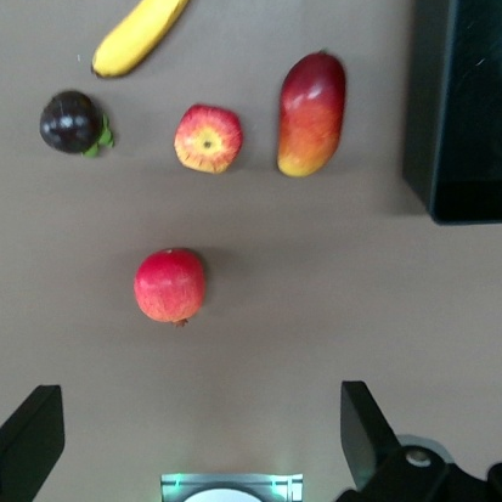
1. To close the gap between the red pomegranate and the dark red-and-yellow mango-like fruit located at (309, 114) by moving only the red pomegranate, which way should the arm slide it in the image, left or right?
right
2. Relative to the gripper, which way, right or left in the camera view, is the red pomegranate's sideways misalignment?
left
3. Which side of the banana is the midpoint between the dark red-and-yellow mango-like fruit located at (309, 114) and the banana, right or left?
right
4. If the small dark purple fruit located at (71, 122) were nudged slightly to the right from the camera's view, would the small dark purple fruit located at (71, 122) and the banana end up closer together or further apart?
closer together
